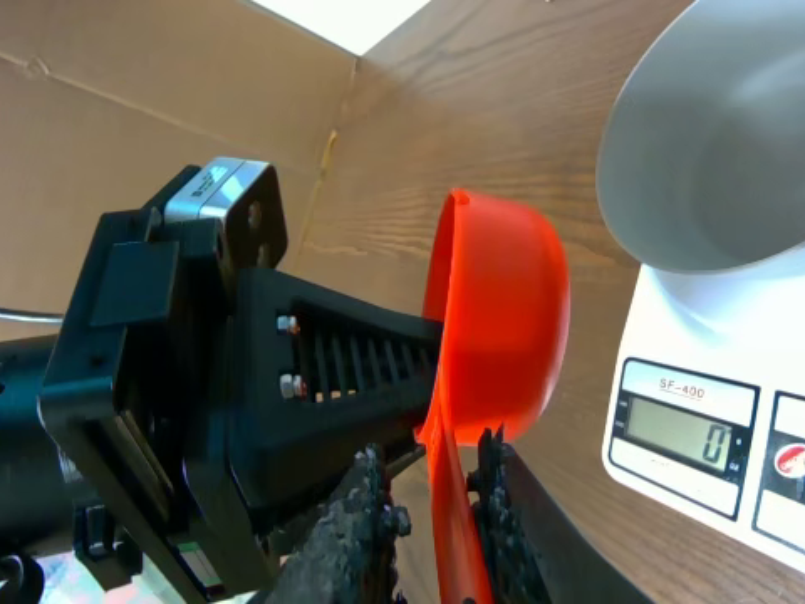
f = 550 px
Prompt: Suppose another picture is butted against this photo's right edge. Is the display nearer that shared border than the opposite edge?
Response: Yes.

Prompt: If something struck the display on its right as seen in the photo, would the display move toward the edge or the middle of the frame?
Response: The middle.

